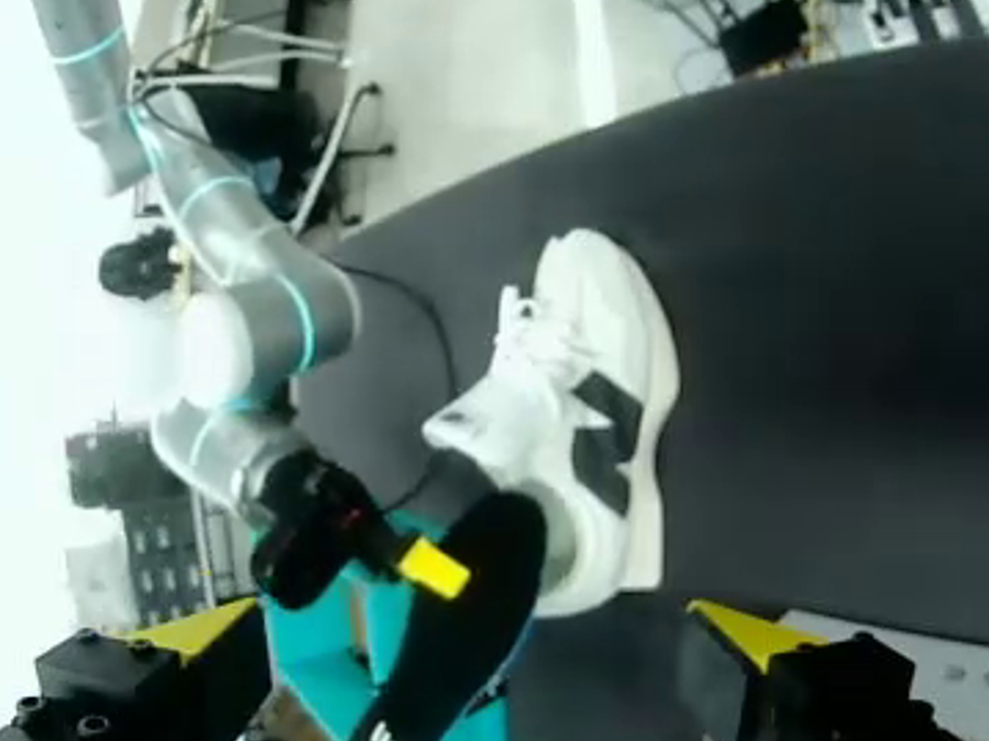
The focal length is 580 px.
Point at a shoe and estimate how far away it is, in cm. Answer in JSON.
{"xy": [571, 403], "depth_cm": 40.0}
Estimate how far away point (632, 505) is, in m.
0.413
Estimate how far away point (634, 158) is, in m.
0.426
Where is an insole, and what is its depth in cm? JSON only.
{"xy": [461, 640], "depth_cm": 34.1}
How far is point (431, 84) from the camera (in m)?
2.024
